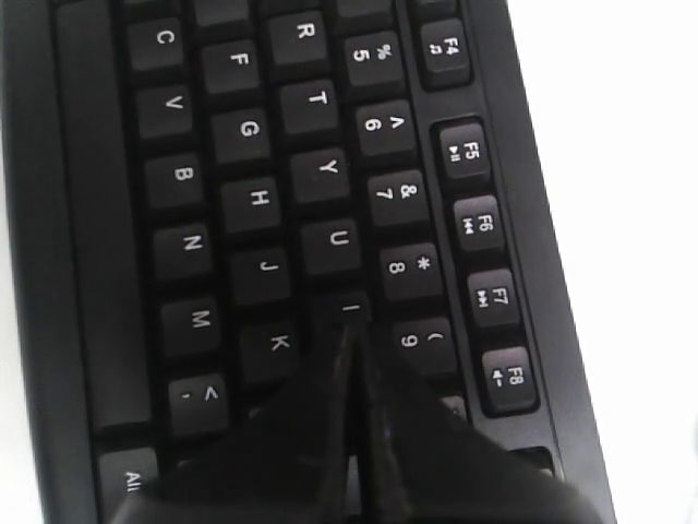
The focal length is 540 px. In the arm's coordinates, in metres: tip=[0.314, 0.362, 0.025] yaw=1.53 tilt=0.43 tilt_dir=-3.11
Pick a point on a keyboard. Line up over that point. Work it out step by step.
Keyboard: at (289, 168)
Where the gripper would land: (355, 381)
Gap right in the picture ≈ -0.018 m
Gap up in the picture ≈ 0.054 m
Picture right, in the arm's axes = (cos(yaw), sin(yaw)) = (cos(1.53), sin(1.53)) = (0.041, 0.999)
Picture up, in the arm's axes = (-sin(yaw), cos(yaw)) = (-0.999, 0.041)
Move = gap right · picture right + gap up · picture up = -0.018 · (0.041, 0.999) + 0.054 · (-0.999, 0.041) = (-0.055, -0.016) m
Target = tip + move = (0.314, 0.362) + (-0.055, -0.016) = (0.259, 0.346) m
Distance to move = √((-0.055)² + (-0.016)²) = 0.057 m
Lined up already (within 0.02 m)? 0.057 ≥ 0.02, so no
